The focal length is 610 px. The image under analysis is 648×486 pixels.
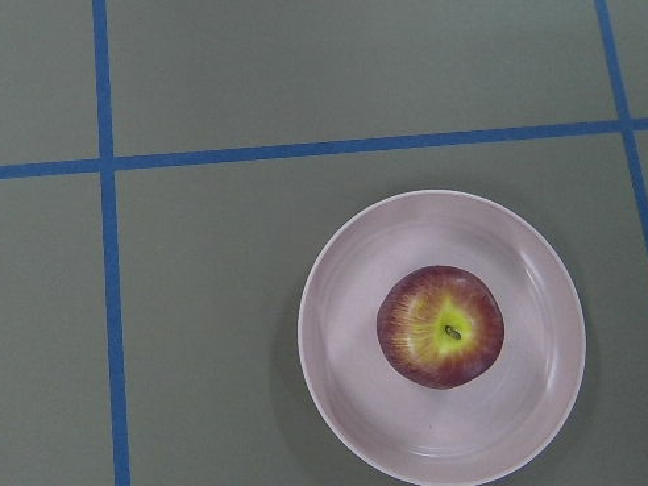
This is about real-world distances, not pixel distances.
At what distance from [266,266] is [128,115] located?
0.153m

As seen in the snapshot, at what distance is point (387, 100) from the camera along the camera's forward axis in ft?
1.549

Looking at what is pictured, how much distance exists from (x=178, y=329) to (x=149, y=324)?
2.0cm

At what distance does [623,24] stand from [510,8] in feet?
0.314

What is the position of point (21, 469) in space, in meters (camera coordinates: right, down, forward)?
(-0.200, 0.150, 0.399)

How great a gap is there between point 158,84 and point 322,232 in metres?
0.166

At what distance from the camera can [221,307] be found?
43.2cm

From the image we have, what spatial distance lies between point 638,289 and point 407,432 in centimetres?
20.7

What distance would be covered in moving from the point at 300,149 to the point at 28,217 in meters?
0.202

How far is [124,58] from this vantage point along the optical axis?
0.455m

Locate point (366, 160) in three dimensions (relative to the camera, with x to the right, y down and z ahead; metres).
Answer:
(0.032, -0.063, 0.463)

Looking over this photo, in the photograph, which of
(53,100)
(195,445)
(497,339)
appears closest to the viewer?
(497,339)

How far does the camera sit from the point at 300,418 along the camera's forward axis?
42.4 cm

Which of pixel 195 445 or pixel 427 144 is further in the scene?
pixel 427 144

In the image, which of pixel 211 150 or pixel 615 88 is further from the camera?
pixel 615 88

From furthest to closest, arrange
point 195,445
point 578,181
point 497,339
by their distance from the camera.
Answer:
point 578,181, point 195,445, point 497,339

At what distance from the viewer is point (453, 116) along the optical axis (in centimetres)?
47.6

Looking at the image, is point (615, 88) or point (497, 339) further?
point (615, 88)

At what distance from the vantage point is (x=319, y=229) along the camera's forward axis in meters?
0.449

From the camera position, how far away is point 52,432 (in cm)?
40.5

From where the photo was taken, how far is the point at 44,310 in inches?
16.45

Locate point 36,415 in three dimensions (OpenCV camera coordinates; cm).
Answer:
(-19.3, 11.6, 40.6)

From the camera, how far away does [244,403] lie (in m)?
0.422
